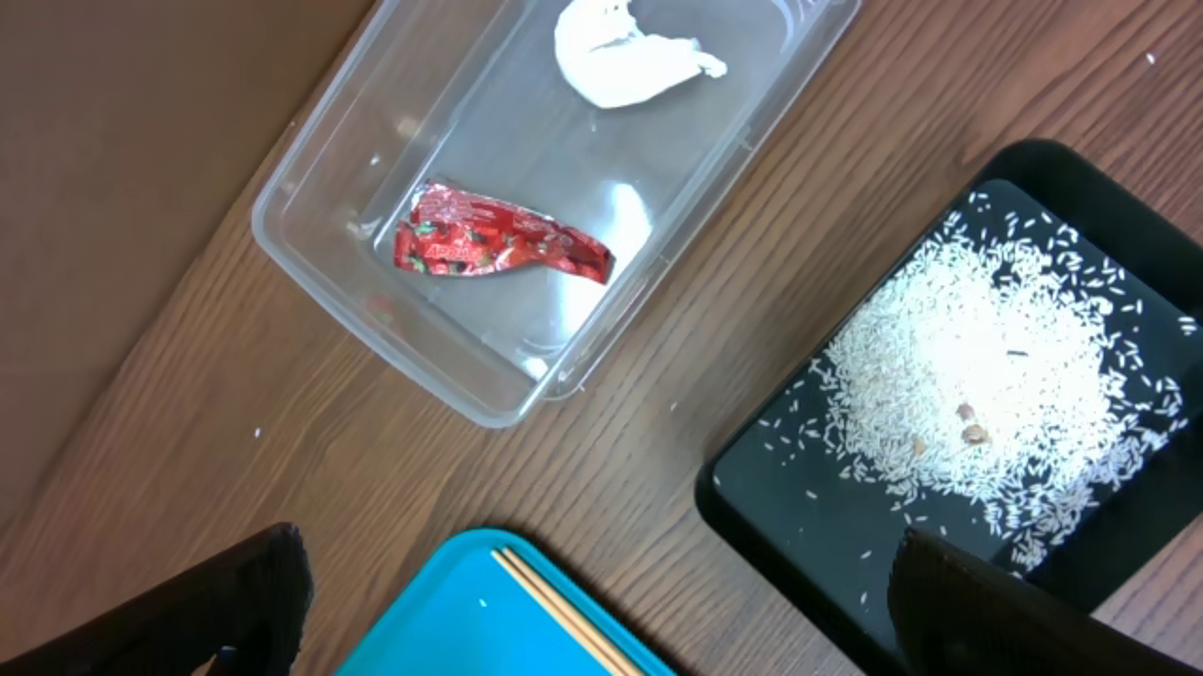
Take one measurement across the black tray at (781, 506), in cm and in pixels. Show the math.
True size ≈ 28.1 cm
Edge pixels: (821, 629), (1188, 239)
Size in the image = sqrt((1188 - 821)^2 + (629 - 239)^2) = 536 px
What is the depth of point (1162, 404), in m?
0.330
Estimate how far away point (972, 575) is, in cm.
7.5
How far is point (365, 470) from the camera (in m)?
0.420
